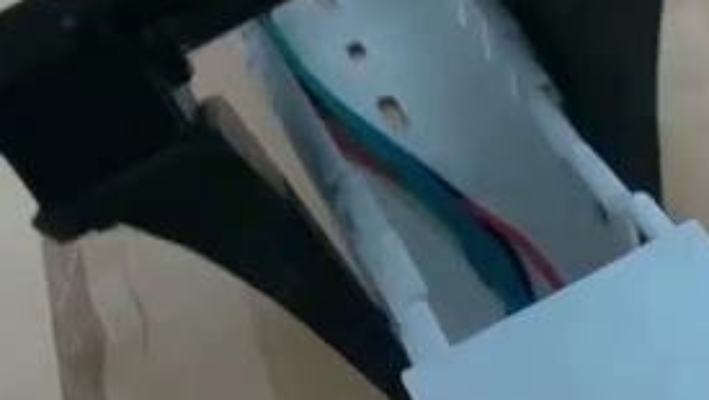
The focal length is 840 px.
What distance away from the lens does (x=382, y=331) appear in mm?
145

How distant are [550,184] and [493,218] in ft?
0.04

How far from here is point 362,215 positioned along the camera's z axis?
0.14m

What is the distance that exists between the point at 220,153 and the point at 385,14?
0.05 meters

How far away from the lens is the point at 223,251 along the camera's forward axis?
0.14 metres

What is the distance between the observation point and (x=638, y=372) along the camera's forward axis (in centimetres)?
11.4

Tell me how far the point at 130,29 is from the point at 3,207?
0.343 ft

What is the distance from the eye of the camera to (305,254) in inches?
5.56

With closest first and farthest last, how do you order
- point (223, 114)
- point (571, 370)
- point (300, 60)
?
point (571, 370) < point (223, 114) < point (300, 60)

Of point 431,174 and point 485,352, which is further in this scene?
point 431,174

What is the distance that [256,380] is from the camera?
0.560 feet

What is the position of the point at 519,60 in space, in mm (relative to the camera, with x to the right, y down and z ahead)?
(30, -25, 152)

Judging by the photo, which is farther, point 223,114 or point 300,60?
point 300,60

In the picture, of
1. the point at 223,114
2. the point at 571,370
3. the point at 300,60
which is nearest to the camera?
the point at 571,370

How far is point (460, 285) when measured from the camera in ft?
0.45

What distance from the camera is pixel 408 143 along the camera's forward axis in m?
0.15

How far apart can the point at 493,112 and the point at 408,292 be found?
0.122 feet

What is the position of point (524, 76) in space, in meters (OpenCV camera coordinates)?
(0.031, -0.022, 0.150)

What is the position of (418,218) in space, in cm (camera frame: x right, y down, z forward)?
(1.1, 0.3, 14.5)

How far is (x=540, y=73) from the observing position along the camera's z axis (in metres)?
0.15

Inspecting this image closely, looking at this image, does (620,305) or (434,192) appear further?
(434,192)

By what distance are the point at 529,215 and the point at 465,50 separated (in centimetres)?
3.4
